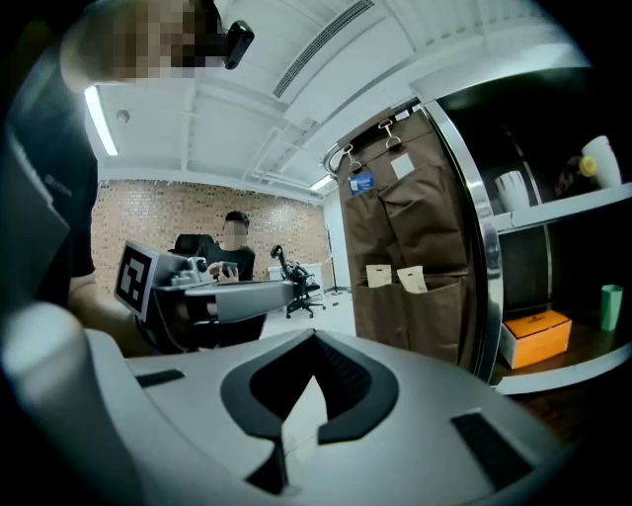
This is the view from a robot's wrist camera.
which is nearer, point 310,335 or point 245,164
point 310,335
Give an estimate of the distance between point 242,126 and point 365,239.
246.0 cm
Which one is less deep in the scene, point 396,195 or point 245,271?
point 396,195
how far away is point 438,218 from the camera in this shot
18.9 cm
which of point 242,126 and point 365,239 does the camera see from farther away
point 242,126
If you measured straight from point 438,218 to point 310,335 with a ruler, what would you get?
24.0 cm
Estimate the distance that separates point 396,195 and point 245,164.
295.6 cm
